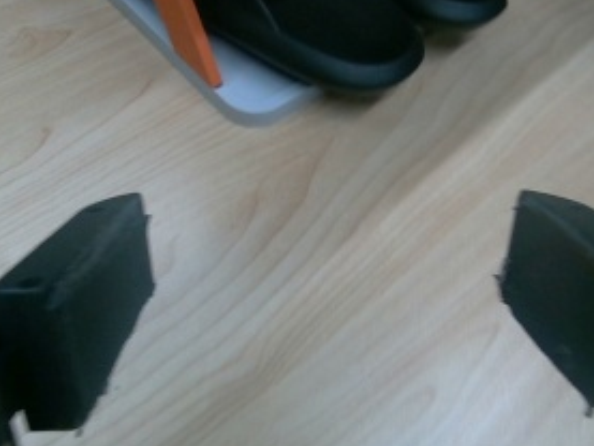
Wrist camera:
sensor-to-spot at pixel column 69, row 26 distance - 291 mm.
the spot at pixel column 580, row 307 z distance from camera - 78 mm.
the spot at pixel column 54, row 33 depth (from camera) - 286 mm.
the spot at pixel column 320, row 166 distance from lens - 264 mm.
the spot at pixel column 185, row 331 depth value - 208 mm.
